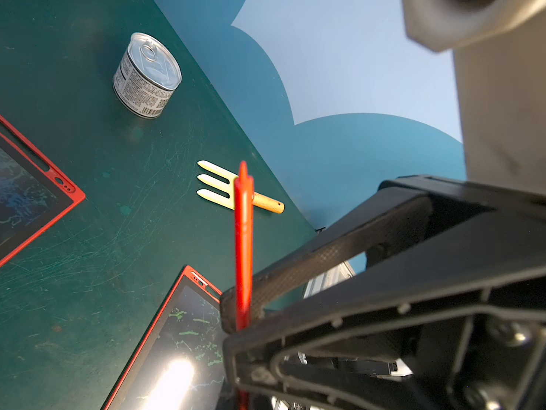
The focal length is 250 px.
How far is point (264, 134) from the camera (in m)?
0.56
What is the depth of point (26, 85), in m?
0.27
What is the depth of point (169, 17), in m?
0.47
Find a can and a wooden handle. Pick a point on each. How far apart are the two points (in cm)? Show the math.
Can: at (148, 76), depth: about 31.3 cm
Wooden handle: at (266, 203), depth: about 47.9 cm
Gap in the image plane: about 21.1 cm
Depth gap = 47.9 - 31.3 = 16.6 cm
Straight-line distance = sqrt(gap in the image plane^2 + depth gap^2) = sqrt(21.1^2 + 16.6^2) = 26.8 cm
